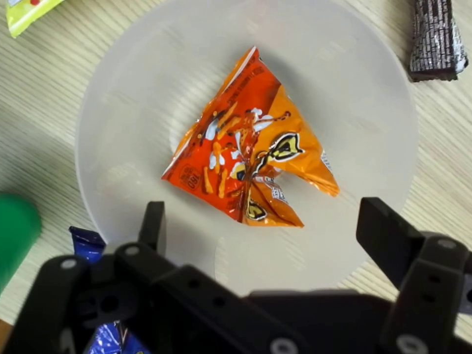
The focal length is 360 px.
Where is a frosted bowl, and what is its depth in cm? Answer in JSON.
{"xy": [123, 113], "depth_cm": 24.3}
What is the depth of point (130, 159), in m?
0.272
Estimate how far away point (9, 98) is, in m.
0.290
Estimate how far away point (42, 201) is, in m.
0.315
